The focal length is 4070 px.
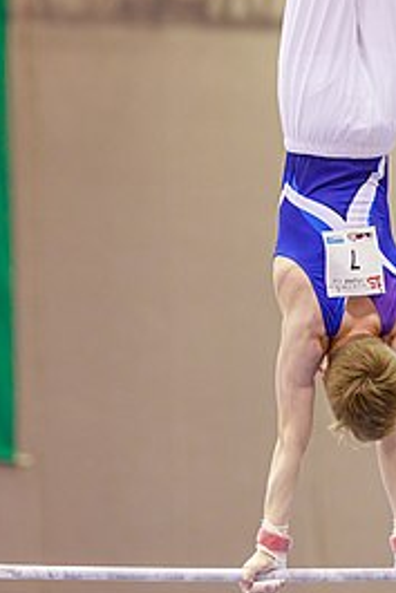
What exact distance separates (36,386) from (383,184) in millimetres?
4509

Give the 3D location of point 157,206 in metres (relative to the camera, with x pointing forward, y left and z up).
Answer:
(13.65, 0.14, 0.30)

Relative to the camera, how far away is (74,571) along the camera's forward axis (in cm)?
938

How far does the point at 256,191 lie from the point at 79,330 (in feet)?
2.67

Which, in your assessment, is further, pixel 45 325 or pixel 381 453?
pixel 45 325

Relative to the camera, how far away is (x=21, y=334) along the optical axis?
527 inches

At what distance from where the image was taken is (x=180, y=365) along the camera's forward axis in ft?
44.6

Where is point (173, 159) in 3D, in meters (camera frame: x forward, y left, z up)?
(13.69, 0.08, 0.46)

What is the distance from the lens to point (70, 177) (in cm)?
1353

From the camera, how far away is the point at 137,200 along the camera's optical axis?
13.6 meters

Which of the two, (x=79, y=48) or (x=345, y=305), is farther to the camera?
(x=79, y=48)

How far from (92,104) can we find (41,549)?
1506 millimetres

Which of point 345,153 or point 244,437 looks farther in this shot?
point 244,437

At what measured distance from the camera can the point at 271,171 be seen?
13.8 metres

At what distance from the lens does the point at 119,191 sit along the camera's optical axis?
535 inches

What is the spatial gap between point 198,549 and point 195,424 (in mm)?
422

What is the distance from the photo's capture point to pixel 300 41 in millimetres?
8773

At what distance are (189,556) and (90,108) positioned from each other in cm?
152

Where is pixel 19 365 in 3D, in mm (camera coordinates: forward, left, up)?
(13346, 586, -227)

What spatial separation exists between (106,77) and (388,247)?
4.78 meters

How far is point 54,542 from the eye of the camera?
13301mm
